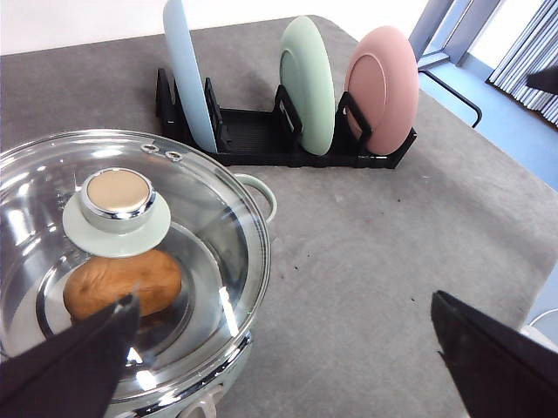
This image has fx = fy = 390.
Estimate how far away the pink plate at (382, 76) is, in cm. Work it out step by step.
Real span ≈ 19.5 cm
Edges: (381, 27), (381, 154)
Span in the image = 154 - 27 = 127 px
Depth = focal length * real span / span in the image = 390 * 19.5 / 127 = 59.9 cm
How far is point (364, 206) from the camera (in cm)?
63.6
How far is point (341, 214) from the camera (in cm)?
60.7
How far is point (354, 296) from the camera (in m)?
0.514
